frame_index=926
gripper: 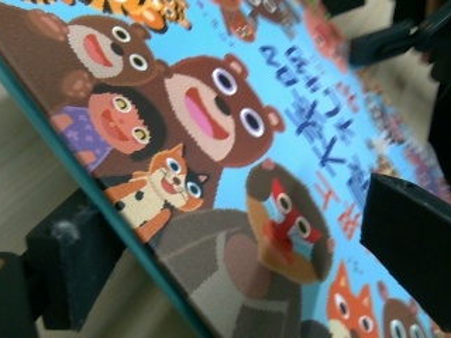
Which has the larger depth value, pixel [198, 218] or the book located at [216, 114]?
The book located at [216, 114]
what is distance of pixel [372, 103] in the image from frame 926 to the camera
0.227 m
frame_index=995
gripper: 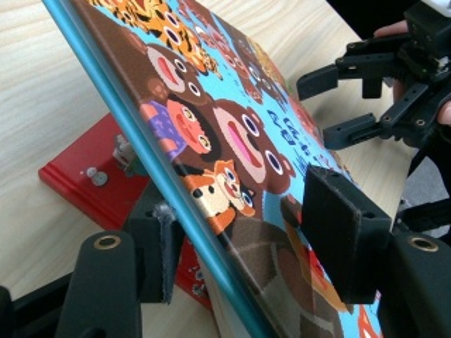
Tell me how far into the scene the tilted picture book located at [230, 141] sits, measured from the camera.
0.104 m
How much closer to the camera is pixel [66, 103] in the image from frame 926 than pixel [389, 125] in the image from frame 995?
0.171 m
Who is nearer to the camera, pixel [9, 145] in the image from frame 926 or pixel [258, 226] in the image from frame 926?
Pixel [258, 226] in the image from frame 926
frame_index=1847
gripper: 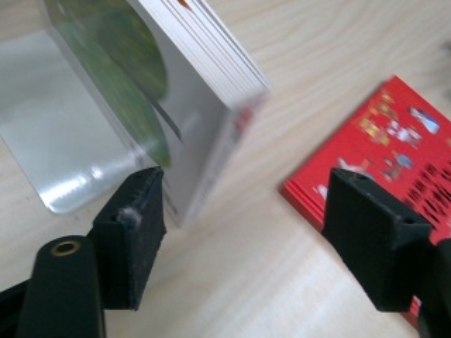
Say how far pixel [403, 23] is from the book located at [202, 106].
0.366 m
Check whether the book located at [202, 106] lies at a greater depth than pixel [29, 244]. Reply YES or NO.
NO
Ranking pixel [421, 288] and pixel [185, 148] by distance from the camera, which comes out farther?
Pixel [185, 148]
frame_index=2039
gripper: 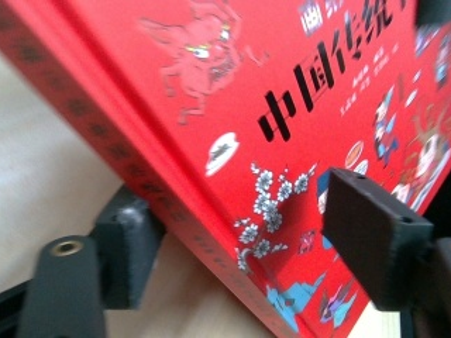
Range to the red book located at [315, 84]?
0.098 m
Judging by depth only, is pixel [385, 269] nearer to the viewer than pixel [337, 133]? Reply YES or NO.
YES
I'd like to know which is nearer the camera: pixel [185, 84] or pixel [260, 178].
Pixel [185, 84]
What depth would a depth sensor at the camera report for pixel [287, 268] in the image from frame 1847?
0.195 m
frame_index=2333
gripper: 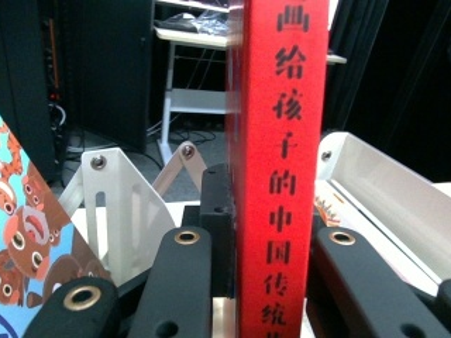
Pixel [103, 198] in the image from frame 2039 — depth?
0.168 m
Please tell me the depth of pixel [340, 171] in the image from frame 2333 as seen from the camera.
0.266 m
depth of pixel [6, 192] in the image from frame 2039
0.144 m
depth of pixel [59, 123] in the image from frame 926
0.065 m
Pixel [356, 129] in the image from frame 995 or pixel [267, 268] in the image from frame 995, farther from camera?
Pixel [356, 129] in the image from frame 995
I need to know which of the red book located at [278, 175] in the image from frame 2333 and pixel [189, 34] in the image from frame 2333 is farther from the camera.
Pixel [189, 34] in the image from frame 2333
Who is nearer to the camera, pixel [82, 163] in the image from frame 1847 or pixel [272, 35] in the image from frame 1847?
Pixel [82, 163] in the image from frame 1847
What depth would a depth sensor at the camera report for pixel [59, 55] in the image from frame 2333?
1.662 m
